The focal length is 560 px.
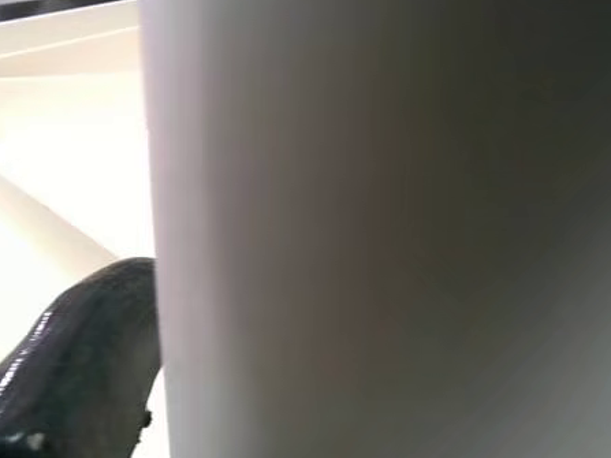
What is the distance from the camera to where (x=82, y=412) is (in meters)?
0.062

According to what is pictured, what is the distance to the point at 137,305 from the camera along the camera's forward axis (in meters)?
0.075

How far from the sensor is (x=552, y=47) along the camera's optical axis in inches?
1.61

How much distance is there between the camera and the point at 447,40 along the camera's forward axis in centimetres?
4.2

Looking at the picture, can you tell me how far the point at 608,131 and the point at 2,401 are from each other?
64mm

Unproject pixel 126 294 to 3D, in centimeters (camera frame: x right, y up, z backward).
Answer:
(-2.4, -0.9, -7.4)

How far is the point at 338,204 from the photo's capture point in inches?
1.95

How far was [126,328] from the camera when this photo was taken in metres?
0.072

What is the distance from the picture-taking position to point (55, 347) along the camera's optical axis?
63 millimetres

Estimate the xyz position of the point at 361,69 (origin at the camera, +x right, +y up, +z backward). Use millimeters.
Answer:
(4, 13, -44)

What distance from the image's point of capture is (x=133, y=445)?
0.076m

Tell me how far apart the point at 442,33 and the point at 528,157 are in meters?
0.012

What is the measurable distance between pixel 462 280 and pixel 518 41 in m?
0.020

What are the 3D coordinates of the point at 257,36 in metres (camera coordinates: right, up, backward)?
(-0.004, 0.017, -0.048)

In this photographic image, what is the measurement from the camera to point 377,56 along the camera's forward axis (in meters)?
0.044
